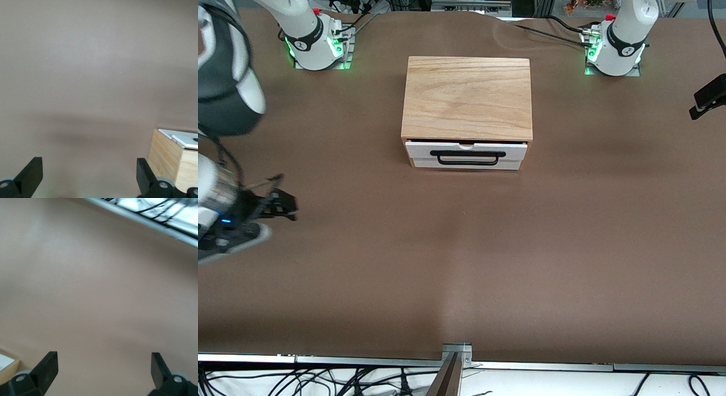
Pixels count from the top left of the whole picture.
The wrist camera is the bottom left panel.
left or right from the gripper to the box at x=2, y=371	Left
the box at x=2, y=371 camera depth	0.439 metres
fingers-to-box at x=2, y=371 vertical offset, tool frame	0.175 metres down
